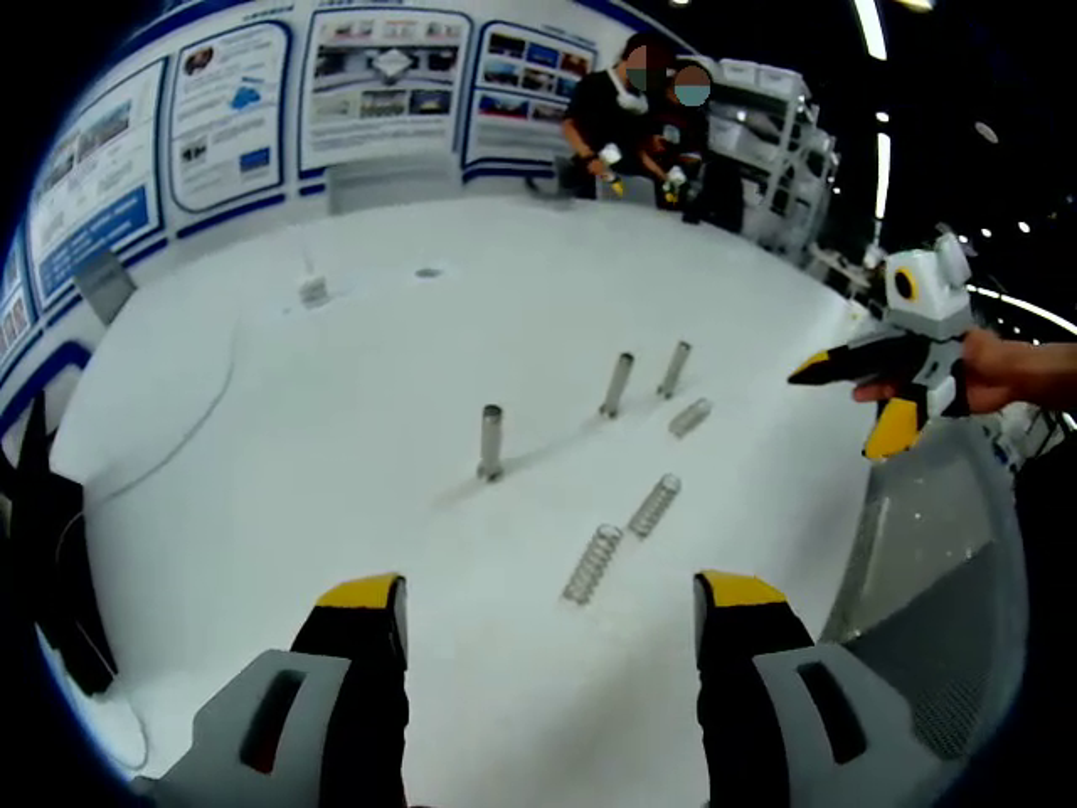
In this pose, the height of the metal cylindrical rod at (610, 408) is 6cm.
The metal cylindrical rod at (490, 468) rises 6cm from the table.
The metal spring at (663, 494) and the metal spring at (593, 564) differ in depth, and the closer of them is the metal spring at (593, 564).
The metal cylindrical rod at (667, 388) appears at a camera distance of 32cm.
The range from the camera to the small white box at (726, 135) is 165cm.
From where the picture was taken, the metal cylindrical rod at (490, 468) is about 22cm away.
